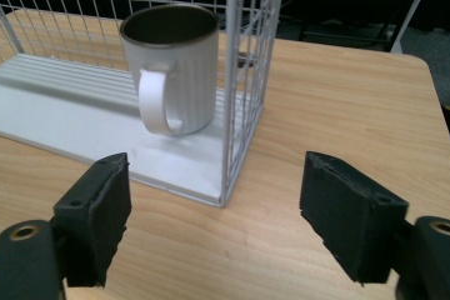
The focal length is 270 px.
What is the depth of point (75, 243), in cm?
6.7
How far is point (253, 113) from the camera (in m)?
0.296
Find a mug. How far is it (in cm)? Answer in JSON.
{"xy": [171, 69], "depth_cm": 21.4}
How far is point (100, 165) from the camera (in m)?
0.089
